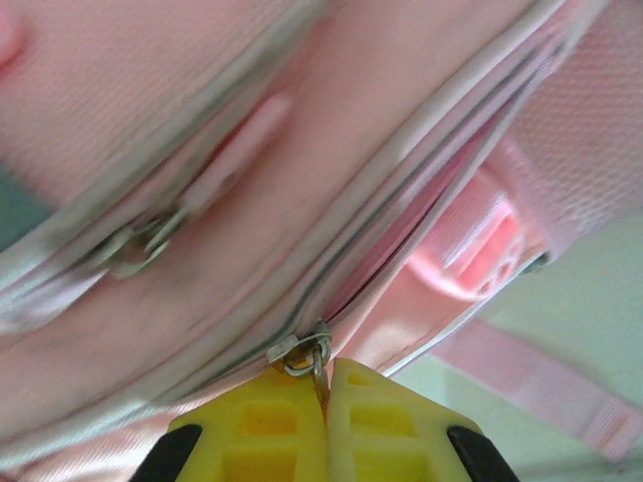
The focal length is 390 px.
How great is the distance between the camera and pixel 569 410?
0.582ft

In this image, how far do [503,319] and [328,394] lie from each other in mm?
132

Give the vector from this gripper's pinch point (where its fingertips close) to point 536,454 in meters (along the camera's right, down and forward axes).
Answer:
(0.099, 0.065, 0.085)

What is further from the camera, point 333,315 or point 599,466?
point 599,466

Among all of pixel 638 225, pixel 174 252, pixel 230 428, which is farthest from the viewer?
pixel 638 225

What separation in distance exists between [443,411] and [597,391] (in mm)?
154

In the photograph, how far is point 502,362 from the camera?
0.179 metres

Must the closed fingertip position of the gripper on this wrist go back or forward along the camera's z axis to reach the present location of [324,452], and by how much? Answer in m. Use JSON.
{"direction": "back", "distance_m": 0.036}

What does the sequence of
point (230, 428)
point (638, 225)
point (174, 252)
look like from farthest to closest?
point (638, 225) → point (174, 252) → point (230, 428)

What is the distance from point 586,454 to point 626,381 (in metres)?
0.038

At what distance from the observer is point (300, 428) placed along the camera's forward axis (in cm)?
6.5

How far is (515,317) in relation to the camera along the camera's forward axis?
0.583ft

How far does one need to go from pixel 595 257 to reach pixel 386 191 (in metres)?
0.130

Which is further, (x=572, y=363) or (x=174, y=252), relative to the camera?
(x=572, y=363)

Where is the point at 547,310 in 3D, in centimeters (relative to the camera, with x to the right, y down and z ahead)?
(10.3, 3.2, 17.6)

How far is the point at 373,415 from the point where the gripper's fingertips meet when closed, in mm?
23

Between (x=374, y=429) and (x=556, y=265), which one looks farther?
(x=556, y=265)

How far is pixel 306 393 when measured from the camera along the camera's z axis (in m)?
0.075

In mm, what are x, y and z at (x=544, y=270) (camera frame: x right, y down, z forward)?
(101, 14, 175)

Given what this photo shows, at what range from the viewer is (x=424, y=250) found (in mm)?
130

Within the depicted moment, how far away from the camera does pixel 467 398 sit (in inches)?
7.15

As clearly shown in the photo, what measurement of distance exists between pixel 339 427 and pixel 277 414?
1.4cm

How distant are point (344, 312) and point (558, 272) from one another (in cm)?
12.1

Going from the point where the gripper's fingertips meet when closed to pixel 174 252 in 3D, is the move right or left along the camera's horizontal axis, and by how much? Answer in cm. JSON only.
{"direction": "left", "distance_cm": 3.8}

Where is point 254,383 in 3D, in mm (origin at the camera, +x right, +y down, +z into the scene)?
(-13, 29, 78)

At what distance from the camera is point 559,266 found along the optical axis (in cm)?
17.4

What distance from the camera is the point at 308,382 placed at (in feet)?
0.264
